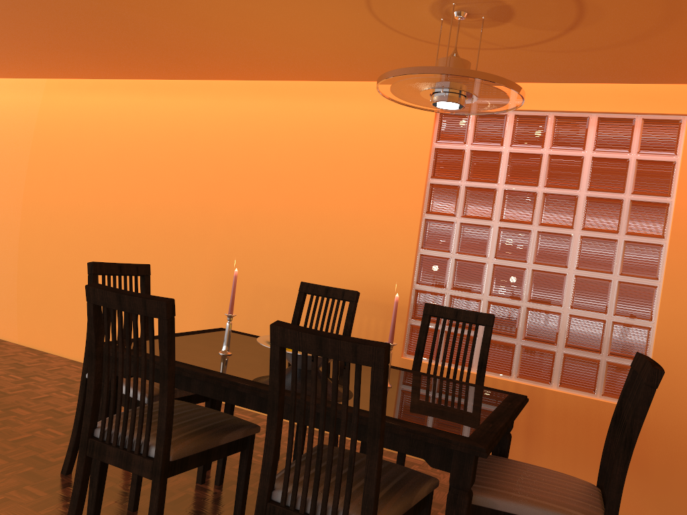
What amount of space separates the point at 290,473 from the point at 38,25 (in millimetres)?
2108

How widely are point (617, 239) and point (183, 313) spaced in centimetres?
237

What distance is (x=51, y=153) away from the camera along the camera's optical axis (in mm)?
4039

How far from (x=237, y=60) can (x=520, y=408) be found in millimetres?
1810

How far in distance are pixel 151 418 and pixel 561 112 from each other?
217cm

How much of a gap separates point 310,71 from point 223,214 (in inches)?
45.5

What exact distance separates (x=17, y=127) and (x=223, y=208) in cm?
189

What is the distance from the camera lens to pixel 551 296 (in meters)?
2.68

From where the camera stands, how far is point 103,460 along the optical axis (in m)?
1.60

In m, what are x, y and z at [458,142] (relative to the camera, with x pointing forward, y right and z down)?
(2.88, 0.56, -0.56)

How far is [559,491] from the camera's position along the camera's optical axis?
1.58 m

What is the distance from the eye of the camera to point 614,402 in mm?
2557

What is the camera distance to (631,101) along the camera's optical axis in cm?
256

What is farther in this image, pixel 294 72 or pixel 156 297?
pixel 294 72

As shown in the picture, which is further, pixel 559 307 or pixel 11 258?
pixel 11 258

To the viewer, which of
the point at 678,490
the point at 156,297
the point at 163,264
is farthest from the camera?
the point at 163,264

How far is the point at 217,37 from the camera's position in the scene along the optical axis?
229 centimetres

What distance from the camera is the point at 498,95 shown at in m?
1.69

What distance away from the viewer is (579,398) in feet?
8.53

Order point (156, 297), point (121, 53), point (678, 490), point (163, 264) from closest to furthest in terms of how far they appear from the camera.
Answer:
point (156, 297)
point (678, 490)
point (121, 53)
point (163, 264)

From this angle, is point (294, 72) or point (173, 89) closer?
point (294, 72)

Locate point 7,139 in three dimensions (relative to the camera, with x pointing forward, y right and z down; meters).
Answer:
(4.23, -2.39, -0.84)

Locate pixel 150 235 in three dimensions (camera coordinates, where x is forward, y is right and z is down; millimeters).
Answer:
(3649, -1183, -134)
